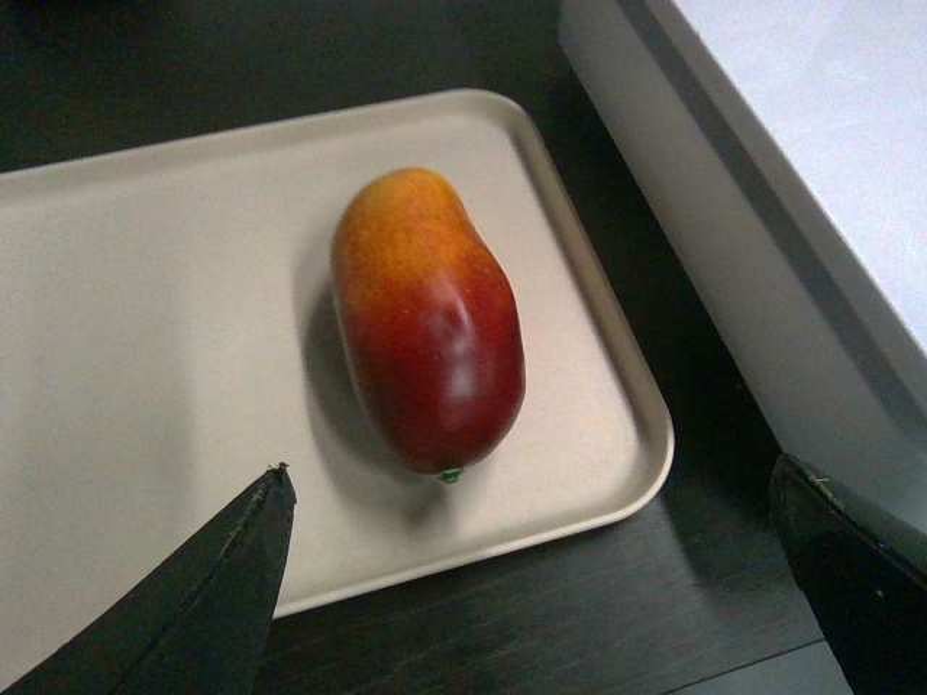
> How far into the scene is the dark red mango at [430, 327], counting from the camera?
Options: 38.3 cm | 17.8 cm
17.8 cm
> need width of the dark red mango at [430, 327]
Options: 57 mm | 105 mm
57 mm
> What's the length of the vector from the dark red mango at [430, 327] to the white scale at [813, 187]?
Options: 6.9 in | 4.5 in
4.5 in
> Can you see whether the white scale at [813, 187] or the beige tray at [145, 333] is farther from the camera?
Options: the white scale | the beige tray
the beige tray
